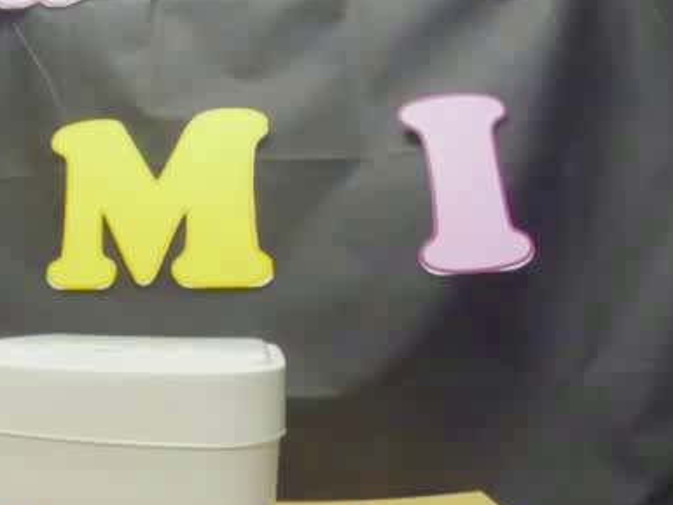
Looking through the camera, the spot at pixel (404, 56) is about 85.8 centimeters away.
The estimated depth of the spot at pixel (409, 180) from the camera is 81.3 centimeters.
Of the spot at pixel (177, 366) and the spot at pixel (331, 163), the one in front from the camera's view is the spot at pixel (177, 366).
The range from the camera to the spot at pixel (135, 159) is 82.8 centimeters.
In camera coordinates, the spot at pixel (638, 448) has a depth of 72.9 centimeters.
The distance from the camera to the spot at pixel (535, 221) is 79.2 centimeters.
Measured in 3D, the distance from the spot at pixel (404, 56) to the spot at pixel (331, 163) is 24.3 centimeters.
